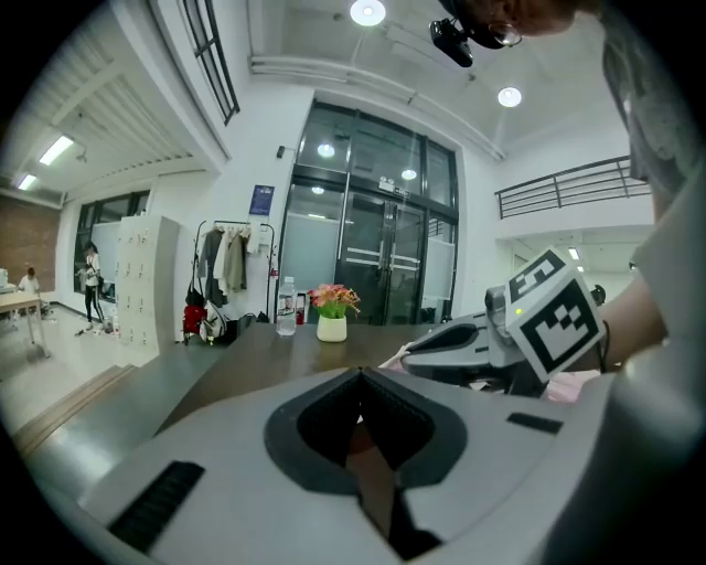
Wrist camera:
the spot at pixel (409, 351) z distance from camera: 19.8 cm.
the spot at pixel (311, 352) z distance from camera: 44.2 cm.
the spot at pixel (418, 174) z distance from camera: 305.1 cm.
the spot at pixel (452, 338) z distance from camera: 18.7 cm.
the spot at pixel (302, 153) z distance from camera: 242.4 cm.
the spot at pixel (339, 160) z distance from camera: 259.2 cm.
